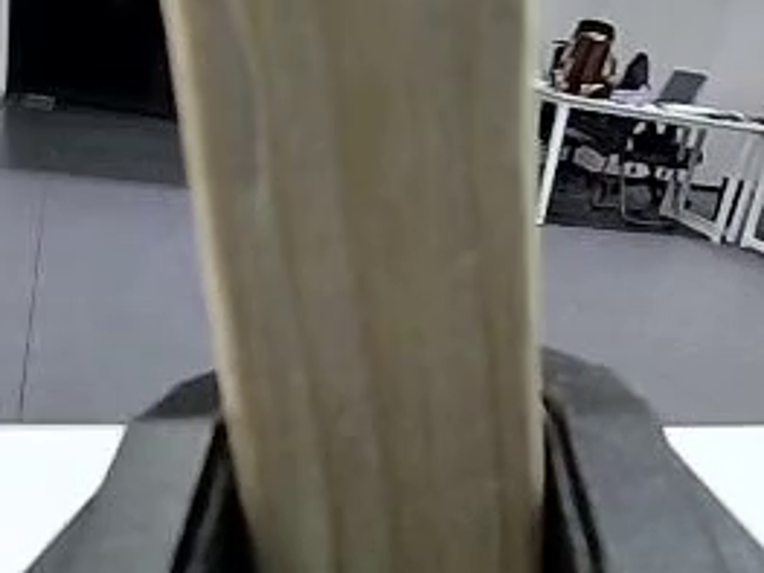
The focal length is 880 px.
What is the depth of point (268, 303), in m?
0.068
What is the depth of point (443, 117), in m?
0.067
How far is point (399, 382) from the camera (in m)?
0.070
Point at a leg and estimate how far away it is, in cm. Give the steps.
Position in the image: (364, 350)
Endpoints: (225, 420), (541, 412)
Apparent size = sqrt((541 - 225)**2 + (420 - 412)**2) = 316 px
True size ~ 2.6 cm
Distance from the camera = focal length * true size / apparent size = 880 * 2.6 / 316 = 7.2 cm
